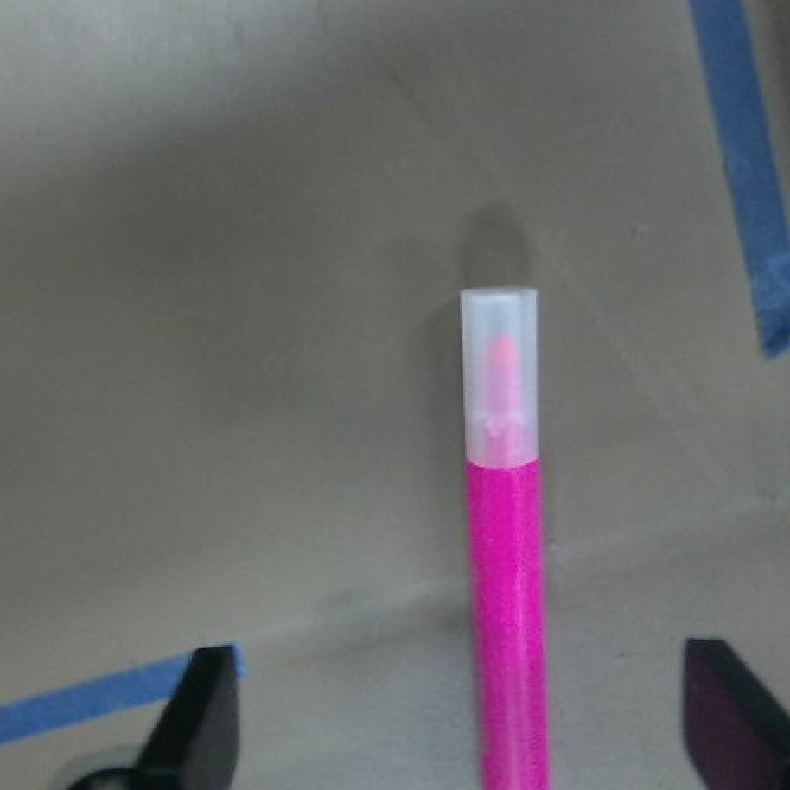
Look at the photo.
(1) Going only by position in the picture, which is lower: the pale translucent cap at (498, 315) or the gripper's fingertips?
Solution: the gripper's fingertips
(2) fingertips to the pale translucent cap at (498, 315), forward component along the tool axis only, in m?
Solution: 0.03 m
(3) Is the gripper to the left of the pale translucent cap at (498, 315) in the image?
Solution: yep
